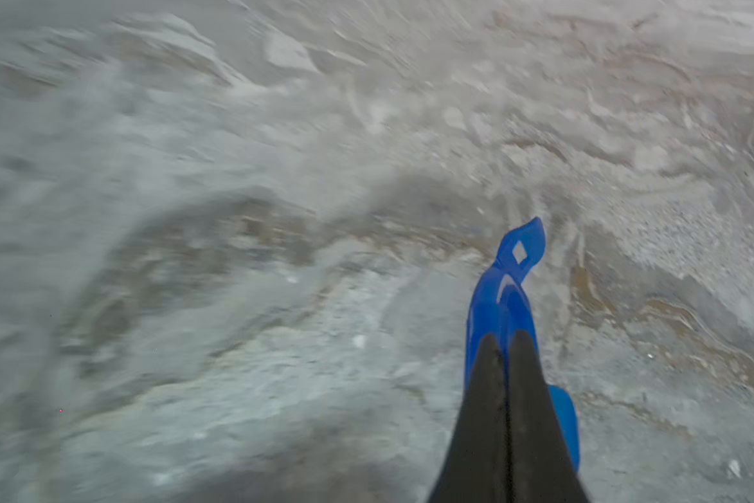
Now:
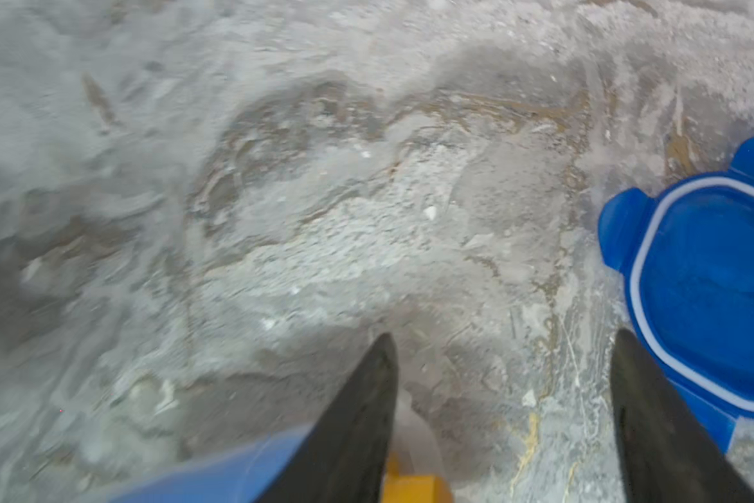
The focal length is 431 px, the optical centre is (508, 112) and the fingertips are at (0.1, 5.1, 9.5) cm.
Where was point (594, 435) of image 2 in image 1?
out of view
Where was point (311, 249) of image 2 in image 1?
[222, 386]
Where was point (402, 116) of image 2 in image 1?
[334, 240]
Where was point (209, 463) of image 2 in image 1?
out of view
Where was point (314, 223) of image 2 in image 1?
[227, 356]
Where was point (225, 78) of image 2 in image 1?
[122, 186]
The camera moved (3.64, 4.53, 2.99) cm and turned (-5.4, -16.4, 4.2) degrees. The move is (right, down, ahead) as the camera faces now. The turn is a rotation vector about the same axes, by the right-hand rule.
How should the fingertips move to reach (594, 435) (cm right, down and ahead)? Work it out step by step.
Same point in image 1: out of view, so can't triangulate
Estimated depth: about 17.8 cm
Right of the camera: about 3.6 cm
Down from the camera: about 12.5 cm
Offset = (right, down, depth) - fingertips = (3.6, 12.5, 17.8) - (0.1, 5.1, 9.5) = (3.5, 7.4, 8.3) cm
Between the fingers? no
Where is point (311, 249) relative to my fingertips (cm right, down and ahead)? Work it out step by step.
Same point in image 1: (222, 386)
Lens distortion: small
With the camera's turn undone = (222, 386) rotated by (5.4, 16.4, -4.2) degrees = (399, 316)
Disparity in x = 399 - 311 = 88 px
Pixels from centre = 399 - 508 = -109 px
Depth = (focal length * move right - pixels from centre * move ahead) / disparity = (431 * 3.64 - (-109) * 2.99) / 88 = (1568.84 - (-325.91)) / 88 = 1894.75 / 88 = 21.5 cm
Right of the camera: about -9.9 cm
Down from the camera: about 6.4 cm
Offset = (right, down, depth) - fingertips = (-9.9, 6.4, 21.5) - (0.1, 5.1, 9.5) = (-10.0, 1.3, 12.0) cm
Between the fingers? no
